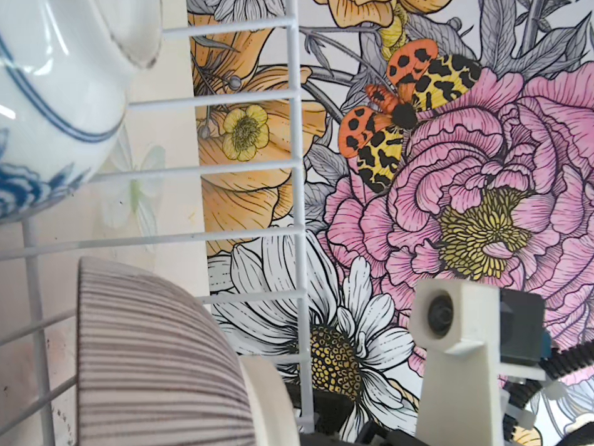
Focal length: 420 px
farther item, the spot at pixel (276, 46) vs the spot at pixel (519, 368):
the spot at pixel (276, 46)
the spot at pixel (591, 69) depth estimate:
496 mm
farther one between the spot at pixel (203, 59) and the spot at pixel (141, 400):
the spot at pixel (203, 59)
the spot at pixel (591, 69)–the spot at pixel (141, 400) distance:
553 mm
the spot at pixel (464, 115) depth estimate:
504 mm
lens-to-spot at pixel (59, 64) distance:
78 mm
